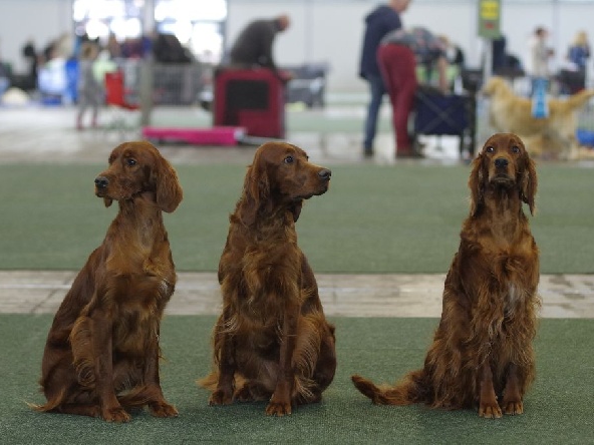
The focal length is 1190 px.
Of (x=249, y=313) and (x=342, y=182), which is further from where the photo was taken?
(x=342, y=182)

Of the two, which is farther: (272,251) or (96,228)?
(96,228)

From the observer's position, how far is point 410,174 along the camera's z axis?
12.3 metres

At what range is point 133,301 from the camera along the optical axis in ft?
12.5

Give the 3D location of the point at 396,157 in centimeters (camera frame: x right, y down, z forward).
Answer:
(120, -78, 1435)

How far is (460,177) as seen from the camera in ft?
39.7

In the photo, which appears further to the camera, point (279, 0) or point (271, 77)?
point (279, 0)

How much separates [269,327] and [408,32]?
10187mm

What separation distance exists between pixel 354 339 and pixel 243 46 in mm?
11327

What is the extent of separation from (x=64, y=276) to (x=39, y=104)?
984 inches

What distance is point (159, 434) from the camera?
382cm

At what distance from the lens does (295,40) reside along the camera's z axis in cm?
4097

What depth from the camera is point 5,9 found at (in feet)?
132

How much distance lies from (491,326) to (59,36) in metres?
35.5

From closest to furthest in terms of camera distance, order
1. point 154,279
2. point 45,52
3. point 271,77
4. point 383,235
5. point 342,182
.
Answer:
1. point 154,279
2. point 383,235
3. point 342,182
4. point 271,77
5. point 45,52

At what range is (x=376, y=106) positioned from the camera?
14527mm

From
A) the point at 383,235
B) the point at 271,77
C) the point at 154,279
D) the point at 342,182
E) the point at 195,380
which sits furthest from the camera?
the point at 271,77

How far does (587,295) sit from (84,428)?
10.7 feet

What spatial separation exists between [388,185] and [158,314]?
299 inches

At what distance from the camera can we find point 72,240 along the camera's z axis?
7.95m

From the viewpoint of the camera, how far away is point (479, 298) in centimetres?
390

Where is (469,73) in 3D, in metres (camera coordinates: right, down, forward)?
(3.92, -3.39, 27.26)

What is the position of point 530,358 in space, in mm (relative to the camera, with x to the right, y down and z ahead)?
(782, 456, 4013)
